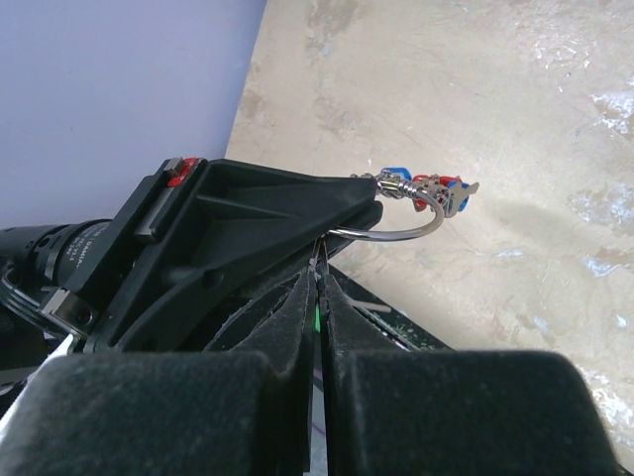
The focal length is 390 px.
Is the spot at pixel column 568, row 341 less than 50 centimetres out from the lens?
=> yes
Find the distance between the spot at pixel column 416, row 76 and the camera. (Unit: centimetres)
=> about 43.5 centimetres
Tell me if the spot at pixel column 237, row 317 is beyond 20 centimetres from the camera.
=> no
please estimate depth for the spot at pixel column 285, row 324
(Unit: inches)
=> about 3.7 inches
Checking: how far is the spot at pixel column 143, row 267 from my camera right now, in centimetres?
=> about 15.1 centimetres
